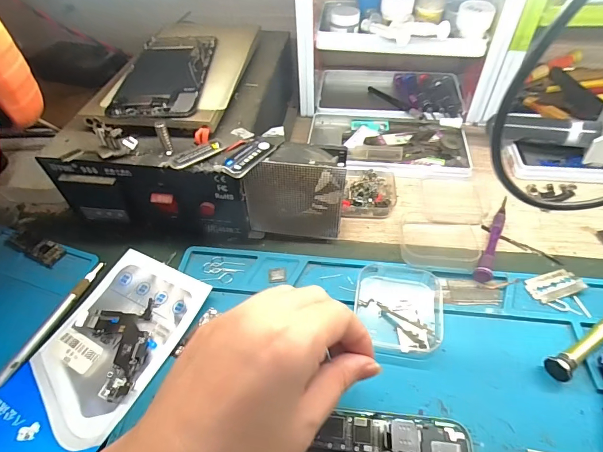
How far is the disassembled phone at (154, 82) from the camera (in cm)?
32.0
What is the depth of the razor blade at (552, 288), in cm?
28.5
